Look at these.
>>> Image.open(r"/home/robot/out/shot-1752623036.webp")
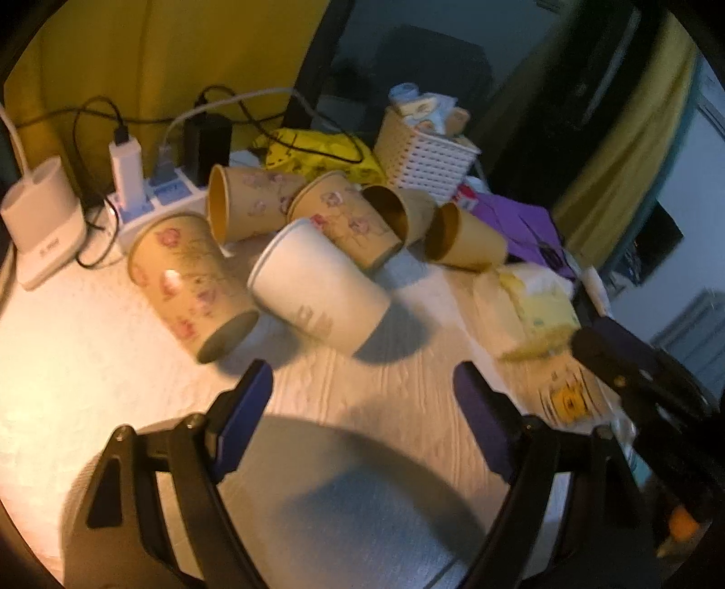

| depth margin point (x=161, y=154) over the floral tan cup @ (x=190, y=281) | 55 mm |
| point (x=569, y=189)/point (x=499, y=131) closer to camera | Point (x=569, y=189) |
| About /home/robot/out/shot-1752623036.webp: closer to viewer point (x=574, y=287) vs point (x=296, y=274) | Point (x=296, y=274) |
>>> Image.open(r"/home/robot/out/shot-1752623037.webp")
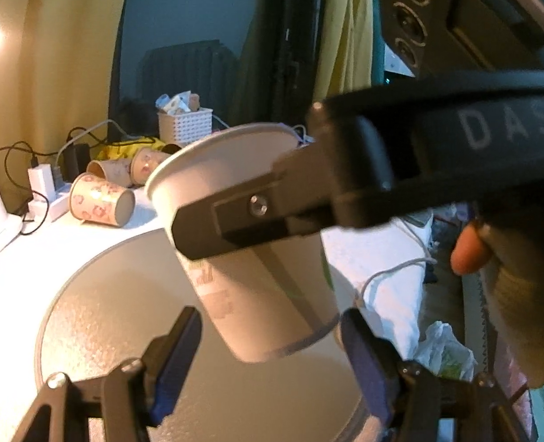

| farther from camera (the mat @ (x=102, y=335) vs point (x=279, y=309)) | The mat @ (x=102, y=335) |
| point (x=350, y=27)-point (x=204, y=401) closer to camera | Point (x=204, y=401) |
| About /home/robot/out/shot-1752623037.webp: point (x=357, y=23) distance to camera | 966 mm |
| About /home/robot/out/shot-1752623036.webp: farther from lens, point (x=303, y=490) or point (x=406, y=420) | Point (x=406, y=420) |
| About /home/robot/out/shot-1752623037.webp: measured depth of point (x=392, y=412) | 59 mm |
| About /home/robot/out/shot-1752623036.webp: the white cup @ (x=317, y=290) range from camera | 166 mm |
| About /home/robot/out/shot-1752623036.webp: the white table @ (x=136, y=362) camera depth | 141 mm |
